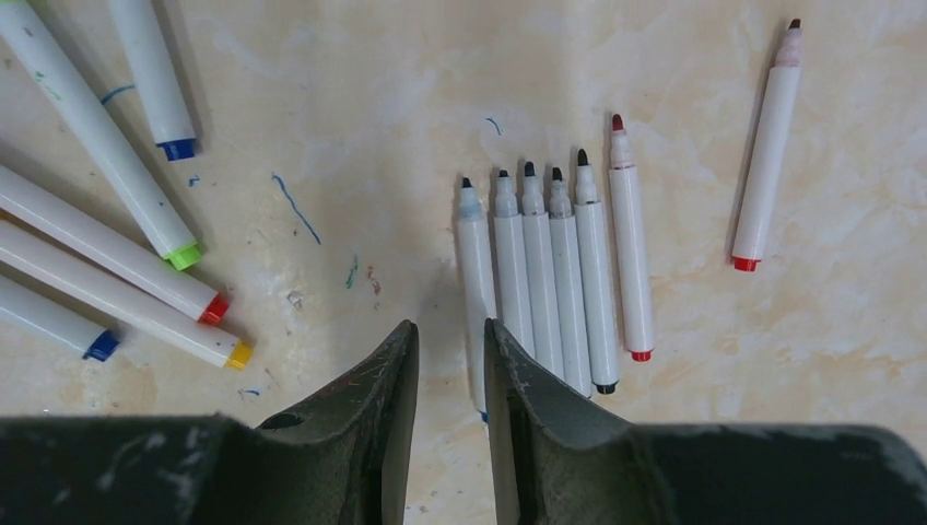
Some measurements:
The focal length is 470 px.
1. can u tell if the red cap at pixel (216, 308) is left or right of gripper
Left.
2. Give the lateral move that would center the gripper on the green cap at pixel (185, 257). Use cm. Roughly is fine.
7 cm left.
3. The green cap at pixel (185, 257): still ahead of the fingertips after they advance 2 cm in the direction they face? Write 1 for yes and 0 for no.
0
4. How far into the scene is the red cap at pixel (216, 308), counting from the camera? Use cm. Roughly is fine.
14 cm.
